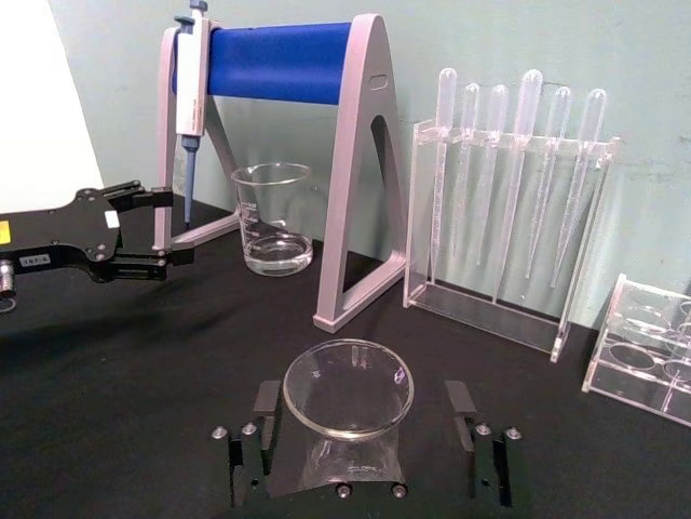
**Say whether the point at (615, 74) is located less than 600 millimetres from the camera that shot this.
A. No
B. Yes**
B

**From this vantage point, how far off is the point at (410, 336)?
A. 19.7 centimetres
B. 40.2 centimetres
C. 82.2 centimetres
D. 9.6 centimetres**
B

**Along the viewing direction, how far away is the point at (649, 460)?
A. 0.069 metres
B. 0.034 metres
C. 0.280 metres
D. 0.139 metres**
C

